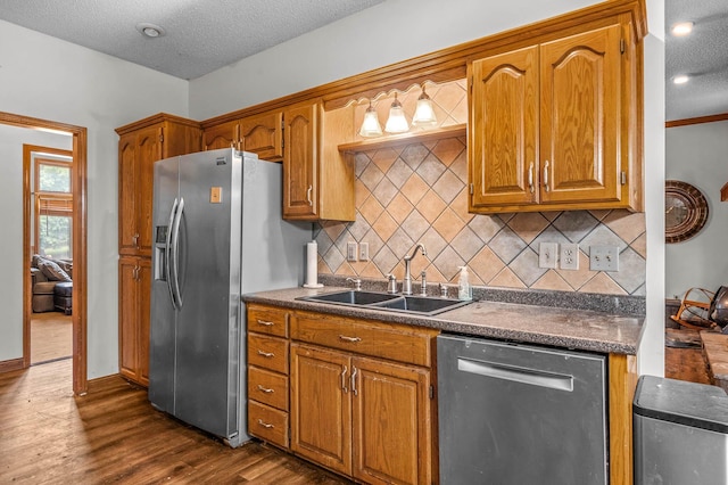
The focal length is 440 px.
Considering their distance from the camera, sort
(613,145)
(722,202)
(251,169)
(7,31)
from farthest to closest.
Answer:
(722,202) > (7,31) > (251,169) > (613,145)

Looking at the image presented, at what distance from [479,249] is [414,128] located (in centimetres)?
81

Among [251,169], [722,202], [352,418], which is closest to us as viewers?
[352,418]

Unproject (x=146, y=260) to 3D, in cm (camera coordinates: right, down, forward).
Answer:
(-167, 14, 336)

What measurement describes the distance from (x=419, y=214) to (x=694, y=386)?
4.91 feet

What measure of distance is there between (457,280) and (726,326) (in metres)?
2.82

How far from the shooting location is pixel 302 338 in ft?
7.39

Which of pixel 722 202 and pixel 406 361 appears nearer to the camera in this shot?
pixel 406 361

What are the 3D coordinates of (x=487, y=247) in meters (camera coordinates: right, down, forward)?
(0.66, 0.03, 2.33)

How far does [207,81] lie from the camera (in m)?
4.02

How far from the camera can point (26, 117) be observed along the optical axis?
3.18 metres

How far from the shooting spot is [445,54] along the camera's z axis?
7.00ft

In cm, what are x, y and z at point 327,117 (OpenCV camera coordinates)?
(-23, -76, 268)

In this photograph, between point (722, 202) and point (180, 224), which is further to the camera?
point (722, 202)

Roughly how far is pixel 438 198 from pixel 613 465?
1519 mm

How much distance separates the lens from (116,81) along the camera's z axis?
3.68 metres

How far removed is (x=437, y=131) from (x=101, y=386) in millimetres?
3194

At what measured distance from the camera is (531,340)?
154cm

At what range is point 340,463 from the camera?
209 cm

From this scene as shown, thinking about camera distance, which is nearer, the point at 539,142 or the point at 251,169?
the point at 539,142

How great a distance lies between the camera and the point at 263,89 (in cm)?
358

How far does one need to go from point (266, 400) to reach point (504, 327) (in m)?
1.44

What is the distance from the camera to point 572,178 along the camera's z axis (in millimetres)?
1776
